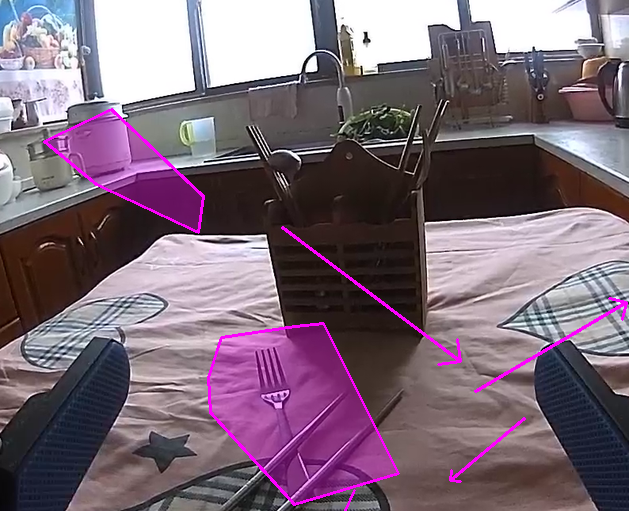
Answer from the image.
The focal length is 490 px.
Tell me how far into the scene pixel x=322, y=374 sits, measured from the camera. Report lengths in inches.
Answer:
16.5
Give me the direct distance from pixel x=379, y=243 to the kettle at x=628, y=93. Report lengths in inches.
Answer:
54.4
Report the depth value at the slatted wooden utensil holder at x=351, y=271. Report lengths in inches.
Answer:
18.2
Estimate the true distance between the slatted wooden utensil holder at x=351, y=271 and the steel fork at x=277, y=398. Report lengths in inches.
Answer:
5.6
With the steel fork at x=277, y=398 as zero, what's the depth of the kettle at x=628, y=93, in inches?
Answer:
35.5
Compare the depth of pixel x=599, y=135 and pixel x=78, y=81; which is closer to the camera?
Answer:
pixel x=599, y=135
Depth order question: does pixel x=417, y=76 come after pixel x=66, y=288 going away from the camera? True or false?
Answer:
True
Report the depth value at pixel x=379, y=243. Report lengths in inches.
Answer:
17.5
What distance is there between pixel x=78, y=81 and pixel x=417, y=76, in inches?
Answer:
71.4
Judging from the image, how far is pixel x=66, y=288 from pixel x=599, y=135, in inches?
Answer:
65.4
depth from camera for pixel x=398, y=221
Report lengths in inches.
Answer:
17.1
